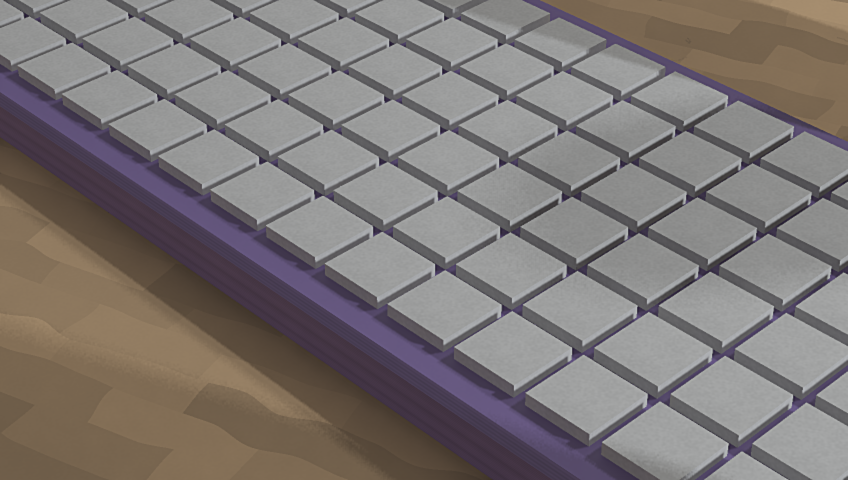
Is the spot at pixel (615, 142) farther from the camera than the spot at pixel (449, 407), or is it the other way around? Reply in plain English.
Seen from the camera, of the spot at pixel (615, 142) and the spot at pixel (449, 407) the further one is the spot at pixel (615, 142).
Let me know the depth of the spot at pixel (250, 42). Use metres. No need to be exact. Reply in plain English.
The spot at pixel (250, 42) has a depth from the camera of 0.44 m.
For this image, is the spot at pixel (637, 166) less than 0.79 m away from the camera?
yes
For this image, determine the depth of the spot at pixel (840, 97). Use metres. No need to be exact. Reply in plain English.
The spot at pixel (840, 97) is at a depth of 0.45 m.
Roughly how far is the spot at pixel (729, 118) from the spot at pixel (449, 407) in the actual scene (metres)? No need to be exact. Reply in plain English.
Measured point to point, the spot at pixel (729, 118) and the spot at pixel (449, 407) are 0.12 m apart.
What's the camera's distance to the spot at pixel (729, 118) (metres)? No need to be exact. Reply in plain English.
Looking through the camera, the spot at pixel (729, 118) is about 0.41 m away.
